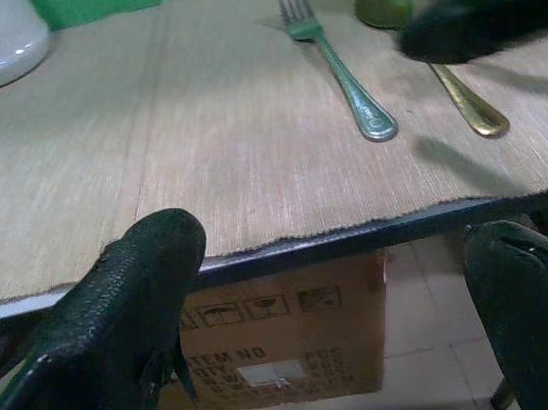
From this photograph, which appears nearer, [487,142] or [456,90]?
[487,142]

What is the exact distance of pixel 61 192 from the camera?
25.6cm

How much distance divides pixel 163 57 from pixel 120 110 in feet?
0.219

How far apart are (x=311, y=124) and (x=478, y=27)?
0.118 m

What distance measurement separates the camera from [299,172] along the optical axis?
0.718 ft

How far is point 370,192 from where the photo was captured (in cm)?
20.0

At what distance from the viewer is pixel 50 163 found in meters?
0.277

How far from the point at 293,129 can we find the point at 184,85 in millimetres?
106

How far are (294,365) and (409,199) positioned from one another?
47.8 cm

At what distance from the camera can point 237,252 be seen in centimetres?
19.6

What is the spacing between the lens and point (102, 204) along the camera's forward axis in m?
0.240

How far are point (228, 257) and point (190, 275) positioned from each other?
9.9 cm

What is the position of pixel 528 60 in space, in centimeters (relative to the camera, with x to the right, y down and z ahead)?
(15.0, -8.6, 23.2)

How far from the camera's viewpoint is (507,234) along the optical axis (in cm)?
8.2

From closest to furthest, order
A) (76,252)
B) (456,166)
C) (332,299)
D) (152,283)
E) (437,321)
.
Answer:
(152,283), (456,166), (76,252), (332,299), (437,321)

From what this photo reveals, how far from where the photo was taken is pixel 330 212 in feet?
0.650

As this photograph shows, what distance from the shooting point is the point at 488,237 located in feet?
0.283

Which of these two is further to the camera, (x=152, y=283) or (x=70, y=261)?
(x=70, y=261)

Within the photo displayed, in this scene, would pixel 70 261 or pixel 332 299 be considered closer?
pixel 70 261

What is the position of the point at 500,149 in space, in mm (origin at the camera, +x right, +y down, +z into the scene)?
(113, -28, 198)

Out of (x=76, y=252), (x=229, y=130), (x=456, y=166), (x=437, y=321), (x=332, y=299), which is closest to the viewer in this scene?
(x=456, y=166)

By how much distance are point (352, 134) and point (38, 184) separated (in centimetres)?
19.8

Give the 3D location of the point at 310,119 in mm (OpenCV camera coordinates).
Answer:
(22, -51, 243)
